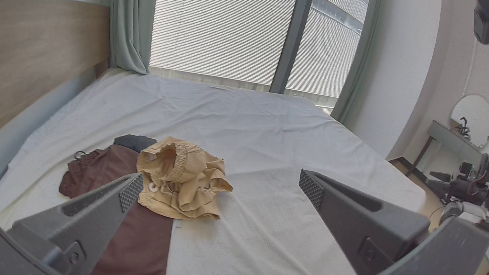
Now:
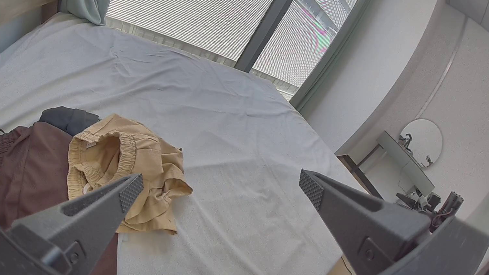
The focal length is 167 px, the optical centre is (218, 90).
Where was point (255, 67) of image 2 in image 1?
[289, 87]
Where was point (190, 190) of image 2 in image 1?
[231, 188]
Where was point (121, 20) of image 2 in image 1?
[162, 67]
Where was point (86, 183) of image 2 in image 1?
[151, 181]
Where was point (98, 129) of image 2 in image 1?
[158, 146]
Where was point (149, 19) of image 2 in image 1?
[185, 63]
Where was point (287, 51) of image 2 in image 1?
[316, 65]
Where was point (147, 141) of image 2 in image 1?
[195, 148]
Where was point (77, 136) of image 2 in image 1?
[143, 151]
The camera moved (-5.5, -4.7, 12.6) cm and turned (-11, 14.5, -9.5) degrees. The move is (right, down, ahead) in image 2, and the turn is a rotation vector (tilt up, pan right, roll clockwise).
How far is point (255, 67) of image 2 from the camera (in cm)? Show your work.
In image 1: (289, 87)
Lens distortion: small
Corrected for the turn = (289, 87) rotated by (11, -14.5, 9.5) degrees = (246, 64)
Shift in x = 246 - 255 = -9 px, too small to triangulate
Depth ≈ 169.0 cm
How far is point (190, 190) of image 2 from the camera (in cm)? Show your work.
In image 1: (231, 188)
Lens distortion: too large to triangulate
Depth ≈ 36.4 cm
